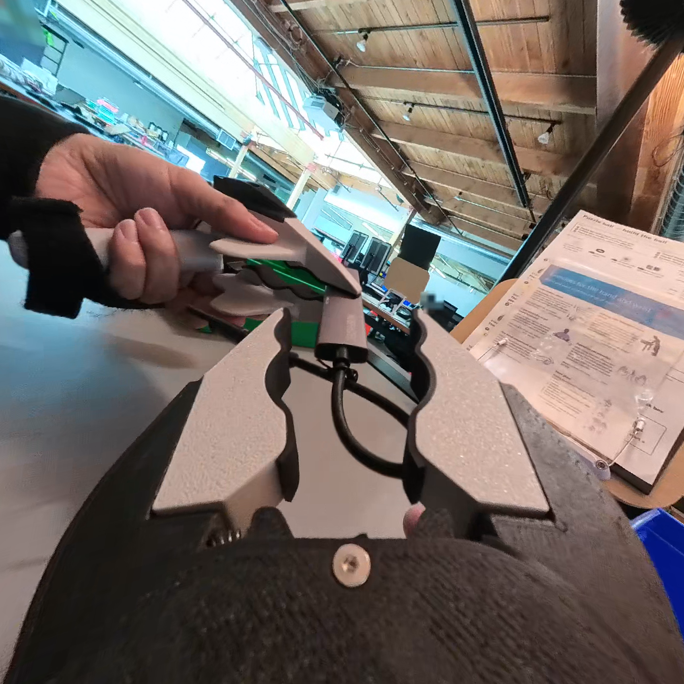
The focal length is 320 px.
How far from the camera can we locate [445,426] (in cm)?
7.7

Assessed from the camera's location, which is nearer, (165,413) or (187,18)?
(165,413)

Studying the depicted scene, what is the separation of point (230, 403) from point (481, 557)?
64 mm

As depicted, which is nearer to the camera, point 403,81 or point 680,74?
point 680,74

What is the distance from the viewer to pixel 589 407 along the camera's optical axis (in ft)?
1.422

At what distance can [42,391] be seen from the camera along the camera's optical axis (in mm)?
193

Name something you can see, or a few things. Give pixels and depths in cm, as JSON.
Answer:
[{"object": "plank ceiling", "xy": [445, 78], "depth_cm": 388.8}, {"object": "pale tabletop", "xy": [48, 392], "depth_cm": 19.5}]

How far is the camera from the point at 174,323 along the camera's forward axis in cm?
36.4

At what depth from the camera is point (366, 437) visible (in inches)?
14.27

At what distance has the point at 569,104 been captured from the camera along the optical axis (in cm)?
296.6

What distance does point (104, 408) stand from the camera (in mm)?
206

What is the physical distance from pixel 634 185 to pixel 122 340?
4.258 meters

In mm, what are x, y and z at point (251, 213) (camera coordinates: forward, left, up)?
(183, 51, 72)

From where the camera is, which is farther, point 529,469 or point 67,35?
point 67,35

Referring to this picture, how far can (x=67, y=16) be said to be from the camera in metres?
4.595

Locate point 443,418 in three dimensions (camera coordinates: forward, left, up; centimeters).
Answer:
(7.9, -2.5, -1.9)

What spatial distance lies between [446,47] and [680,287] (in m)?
4.485

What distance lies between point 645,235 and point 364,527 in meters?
0.718
